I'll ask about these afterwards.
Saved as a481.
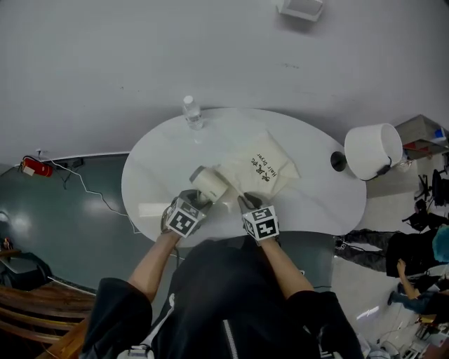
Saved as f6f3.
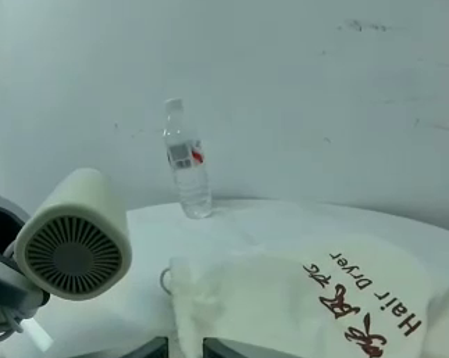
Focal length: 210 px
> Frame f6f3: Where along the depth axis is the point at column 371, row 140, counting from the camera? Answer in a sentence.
The camera is separated from the point at column 371, row 140 by 0.35 m.
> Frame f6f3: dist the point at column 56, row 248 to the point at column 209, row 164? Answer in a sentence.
Going straight from the point at column 56, row 248 to the point at column 209, row 164 covers 0.41 m.
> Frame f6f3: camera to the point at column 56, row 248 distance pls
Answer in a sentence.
The camera sees the point at column 56, row 248 at a depth of 0.09 m.
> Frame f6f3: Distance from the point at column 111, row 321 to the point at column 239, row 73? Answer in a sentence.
The 3D distance between the point at column 239, row 73 and the point at column 111, row 321 comes to 0.45 m.
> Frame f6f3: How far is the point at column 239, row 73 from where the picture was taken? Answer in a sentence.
The range from the camera to the point at column 239, row 73 is 0.40 m.
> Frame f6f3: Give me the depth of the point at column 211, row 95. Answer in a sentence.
From where the picture was taken, the point at column 211, row 95 is about 0.43 m away.
